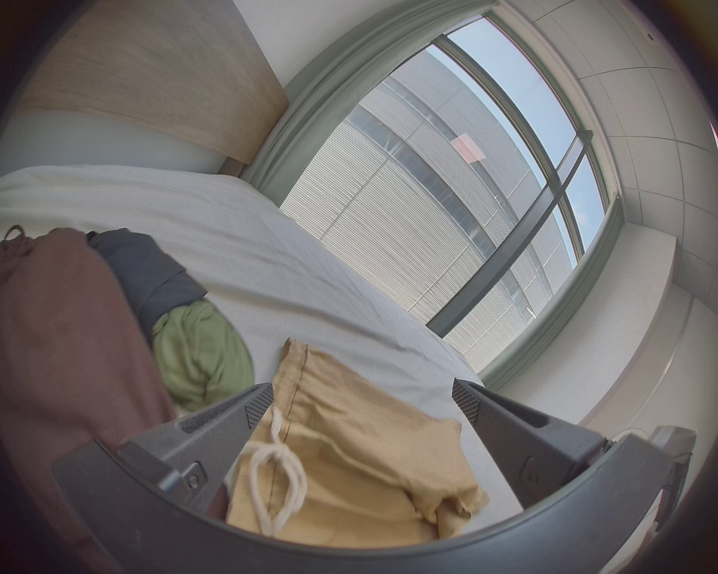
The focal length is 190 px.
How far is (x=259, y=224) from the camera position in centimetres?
56.8

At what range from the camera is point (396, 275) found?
1.289 metres

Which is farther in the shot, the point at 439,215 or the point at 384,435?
the point at 439,215

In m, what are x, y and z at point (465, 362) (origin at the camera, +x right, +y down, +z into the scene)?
(0.768, 0.539, 1.239)

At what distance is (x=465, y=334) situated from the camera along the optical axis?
55.17 inches

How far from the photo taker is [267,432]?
0.422ft

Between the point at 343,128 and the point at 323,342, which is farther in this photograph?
the point at 343,128

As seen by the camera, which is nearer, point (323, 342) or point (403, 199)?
point (323, 342)

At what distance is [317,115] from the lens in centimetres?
73.6

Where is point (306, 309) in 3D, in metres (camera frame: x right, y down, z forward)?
(-0.106, 0.045, 0.391)

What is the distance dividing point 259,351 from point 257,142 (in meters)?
1.010

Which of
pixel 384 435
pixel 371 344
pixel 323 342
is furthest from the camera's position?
pixel 371 344

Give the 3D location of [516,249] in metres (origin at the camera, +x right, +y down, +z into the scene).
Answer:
(1.135, -0.273, 1.138)

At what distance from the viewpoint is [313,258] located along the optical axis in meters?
0.695

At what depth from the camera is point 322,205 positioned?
3.518 feet

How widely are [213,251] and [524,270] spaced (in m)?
1.853

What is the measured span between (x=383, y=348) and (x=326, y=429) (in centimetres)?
36.7

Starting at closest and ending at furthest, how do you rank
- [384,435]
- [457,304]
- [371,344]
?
[384,435] < [371,344] < [457,304]

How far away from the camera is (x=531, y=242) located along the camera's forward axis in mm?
1177

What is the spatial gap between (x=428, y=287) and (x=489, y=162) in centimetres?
99.6

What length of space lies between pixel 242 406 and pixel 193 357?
0.121 meters

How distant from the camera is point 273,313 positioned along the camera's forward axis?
1.011ft

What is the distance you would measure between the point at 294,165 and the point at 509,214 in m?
1.500
